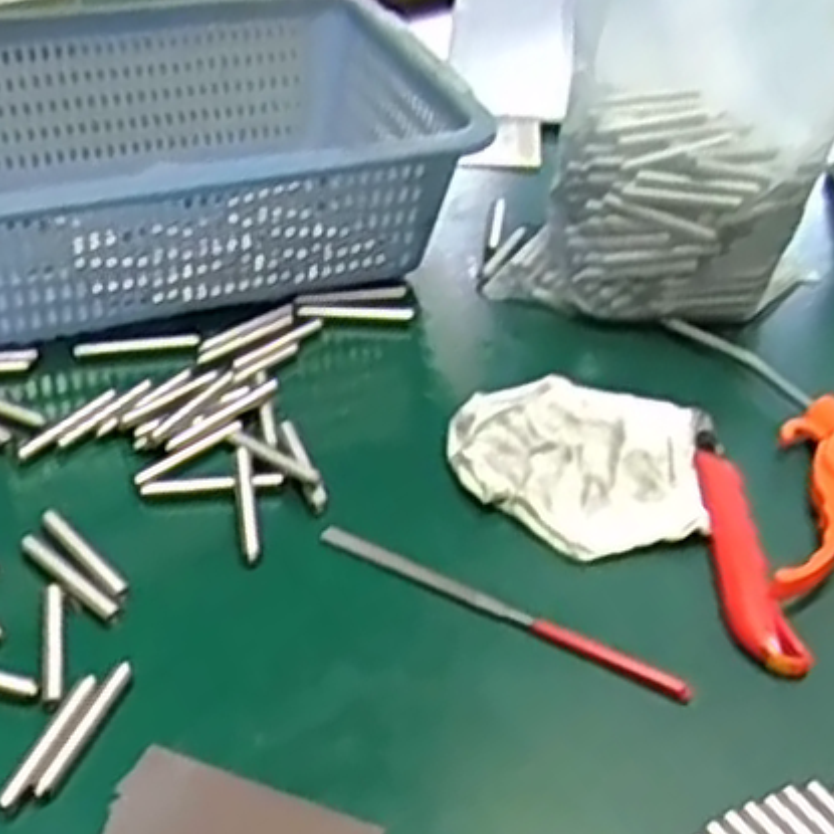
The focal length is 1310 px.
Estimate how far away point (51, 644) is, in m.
0.475
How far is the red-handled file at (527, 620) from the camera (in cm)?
50.7
